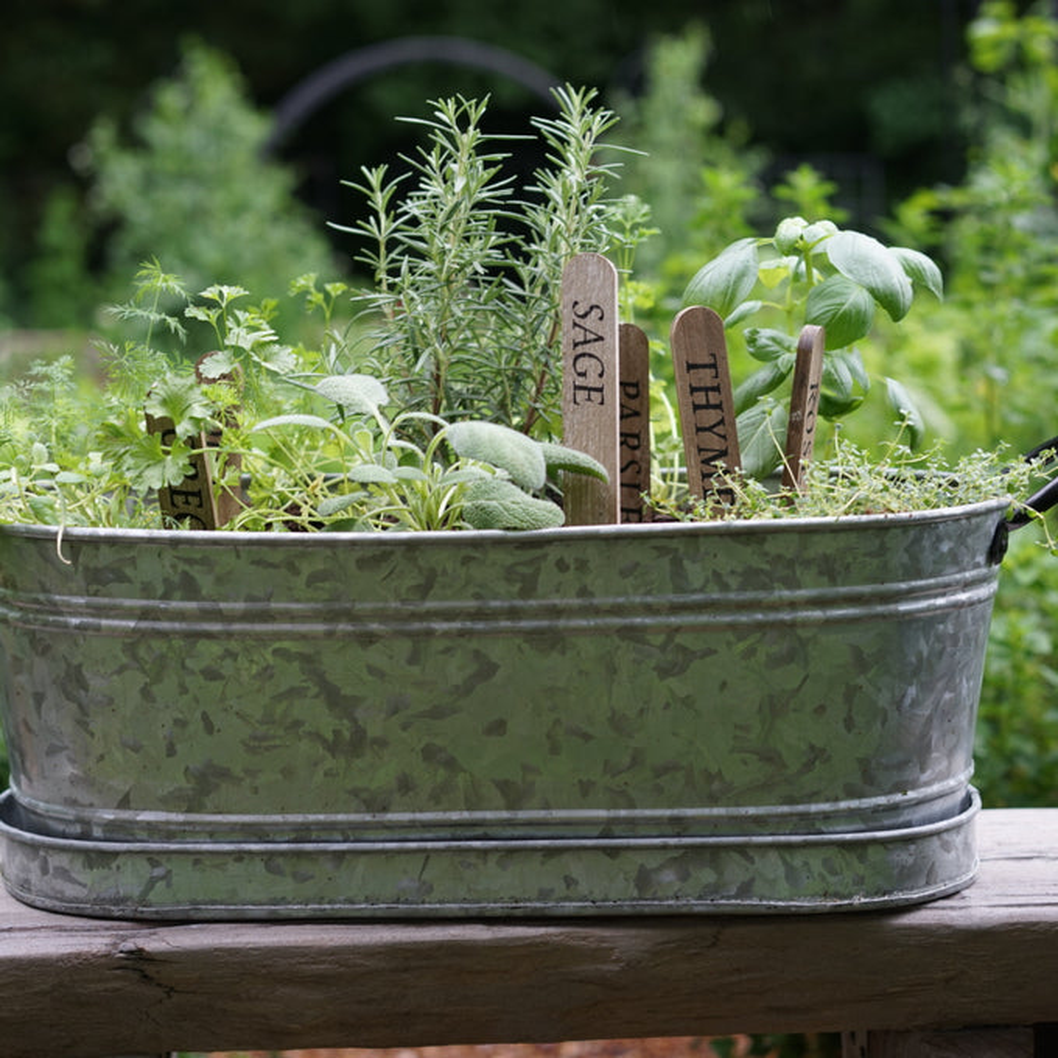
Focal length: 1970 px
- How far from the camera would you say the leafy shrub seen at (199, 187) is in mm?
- about 3795 millimeters
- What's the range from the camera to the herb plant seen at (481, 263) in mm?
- about 862 millimeters
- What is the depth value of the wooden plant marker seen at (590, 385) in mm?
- about 819 millimeters
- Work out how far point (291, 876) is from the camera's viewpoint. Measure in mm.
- about 805 millimeters
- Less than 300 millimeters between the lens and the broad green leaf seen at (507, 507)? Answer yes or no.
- no
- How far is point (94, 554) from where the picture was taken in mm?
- about 785 millimeters
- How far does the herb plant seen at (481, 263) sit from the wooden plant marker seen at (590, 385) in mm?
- about 84 millimeters
